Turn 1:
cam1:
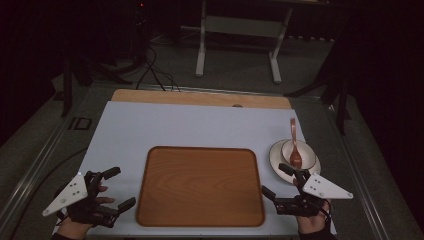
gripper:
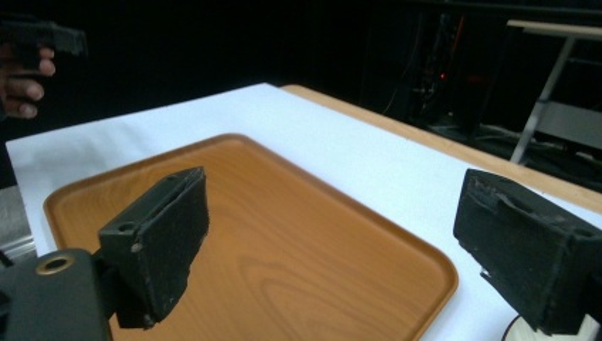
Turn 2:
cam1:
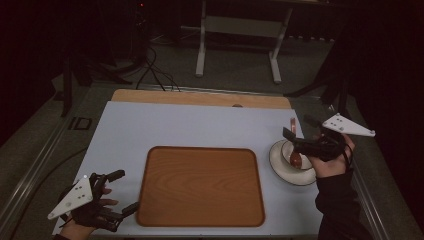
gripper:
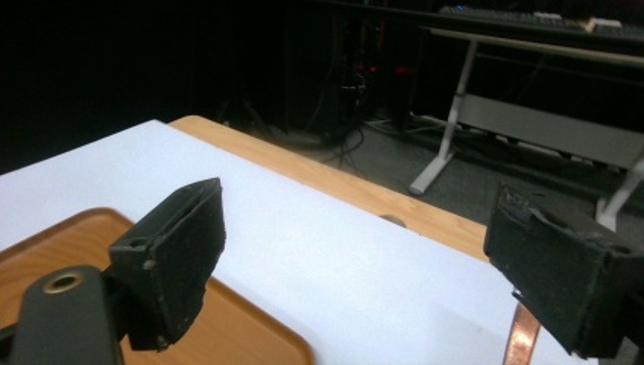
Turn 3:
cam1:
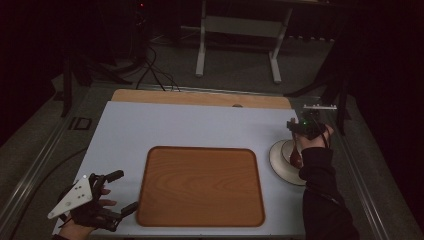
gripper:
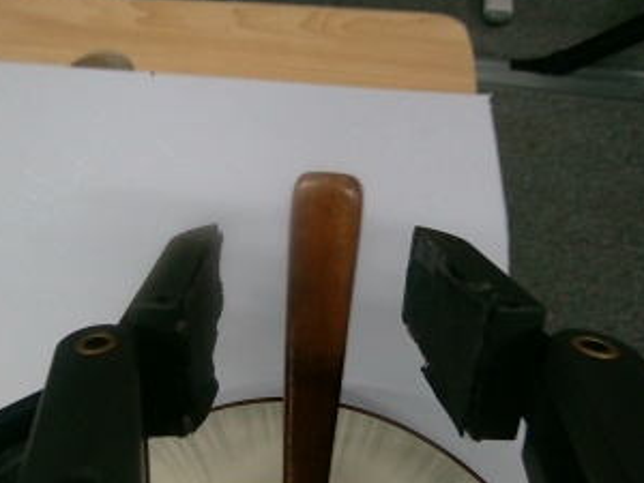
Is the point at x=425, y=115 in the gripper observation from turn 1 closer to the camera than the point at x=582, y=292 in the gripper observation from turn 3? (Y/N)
N
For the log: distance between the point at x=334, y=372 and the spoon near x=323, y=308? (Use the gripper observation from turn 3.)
roughly 1.4 cm
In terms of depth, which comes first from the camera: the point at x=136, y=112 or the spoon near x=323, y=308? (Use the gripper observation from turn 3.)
the spoon near x=323, y=308
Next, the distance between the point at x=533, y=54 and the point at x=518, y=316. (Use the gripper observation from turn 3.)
roughly 140.1 cm
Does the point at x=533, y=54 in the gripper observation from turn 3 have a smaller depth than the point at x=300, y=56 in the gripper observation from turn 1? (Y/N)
Y
